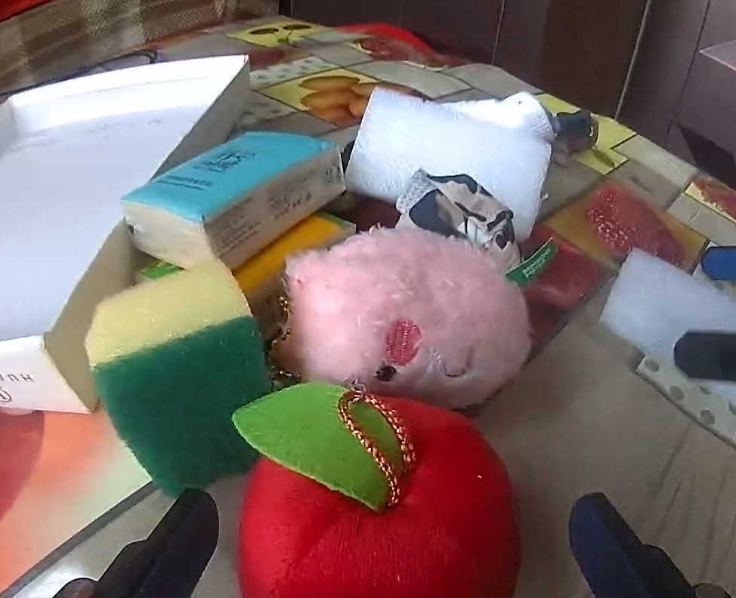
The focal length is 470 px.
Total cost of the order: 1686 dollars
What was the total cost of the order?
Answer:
1686 dollars
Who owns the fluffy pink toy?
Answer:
Can't tell from the photo
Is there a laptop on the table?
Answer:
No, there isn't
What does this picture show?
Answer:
A gripper's view of a table with a patterned cover, holding a plush red fruit with a leaf, a fluffy pink toy, a sponge, a white open box and other small items.
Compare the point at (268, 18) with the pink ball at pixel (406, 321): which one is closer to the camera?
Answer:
pink ball at pixel (406, 321)
